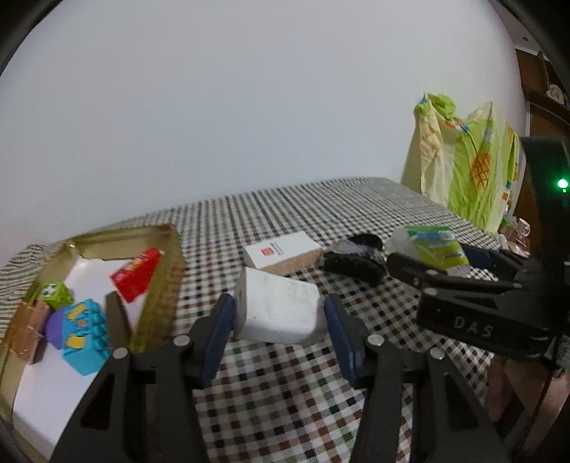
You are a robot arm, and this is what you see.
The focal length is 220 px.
The white card box seen at (283, 253) has a depth from the camera of 8.6 inches.
Point (237, 293) is at a depth of 4.6 inches.
Out of the checked tablecloth seen at (285, 392) and the red box seen at (137, 274), closest to the camera is the checked tablecloth.
